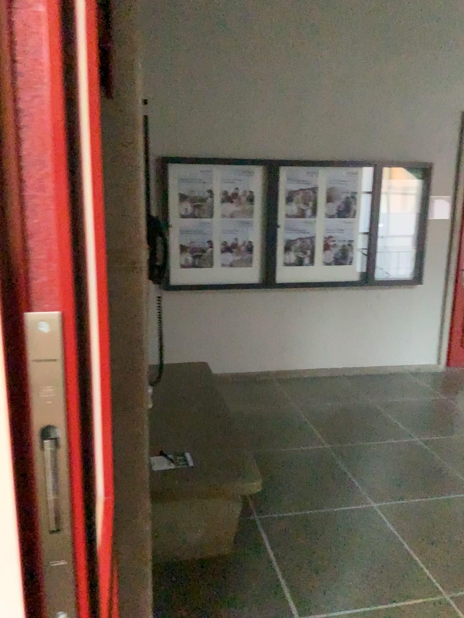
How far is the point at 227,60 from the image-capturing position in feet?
13.9

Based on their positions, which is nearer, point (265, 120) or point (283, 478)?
point (283, 478)

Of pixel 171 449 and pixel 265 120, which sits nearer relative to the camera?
pixel 171 449

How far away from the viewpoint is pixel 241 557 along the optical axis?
2.43 metres

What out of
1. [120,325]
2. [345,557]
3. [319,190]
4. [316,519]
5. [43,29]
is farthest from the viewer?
[319,190]

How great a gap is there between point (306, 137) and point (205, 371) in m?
2.24

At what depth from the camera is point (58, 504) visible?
20.5 inches

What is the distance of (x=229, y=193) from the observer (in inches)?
175

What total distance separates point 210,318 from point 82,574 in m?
4.09

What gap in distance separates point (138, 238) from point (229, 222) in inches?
137

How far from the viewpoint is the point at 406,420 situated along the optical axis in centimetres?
396

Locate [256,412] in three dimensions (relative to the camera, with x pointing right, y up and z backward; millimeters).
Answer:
(198, -871, -4051)

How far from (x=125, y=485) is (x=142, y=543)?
148mm

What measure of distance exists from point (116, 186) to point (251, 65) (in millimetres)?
3711

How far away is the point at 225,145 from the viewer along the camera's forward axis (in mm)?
4367

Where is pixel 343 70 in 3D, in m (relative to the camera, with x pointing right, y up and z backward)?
(0.96, 2.00, -4.43)

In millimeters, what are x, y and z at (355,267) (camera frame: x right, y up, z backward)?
(1161, 320, -4812)

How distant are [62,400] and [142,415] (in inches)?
26.7

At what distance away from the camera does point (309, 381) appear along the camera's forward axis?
478 cm

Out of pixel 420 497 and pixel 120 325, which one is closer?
pixel 120 325

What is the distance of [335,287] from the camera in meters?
4.81

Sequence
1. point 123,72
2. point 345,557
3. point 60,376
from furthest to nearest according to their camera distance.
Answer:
point 345,557, point 123,72, point 60,376

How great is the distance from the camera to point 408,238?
484 centimetres
